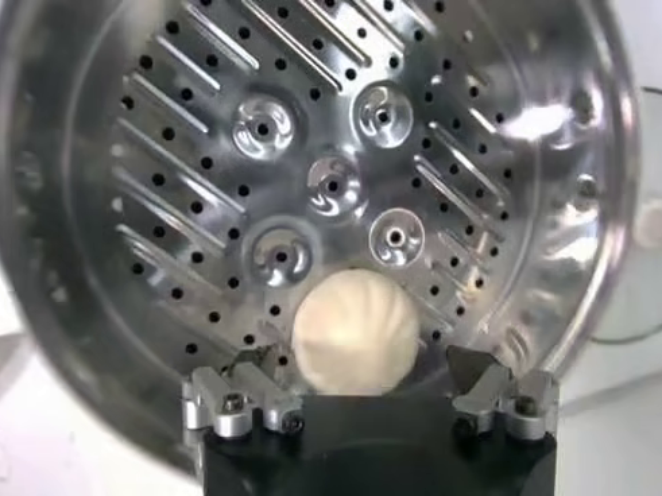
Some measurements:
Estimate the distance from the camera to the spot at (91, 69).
8 in

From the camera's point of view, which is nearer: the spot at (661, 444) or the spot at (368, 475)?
the spot at (368, 475)

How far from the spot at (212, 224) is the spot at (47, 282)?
3 in

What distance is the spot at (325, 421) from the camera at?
6 in

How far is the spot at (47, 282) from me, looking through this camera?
7 in

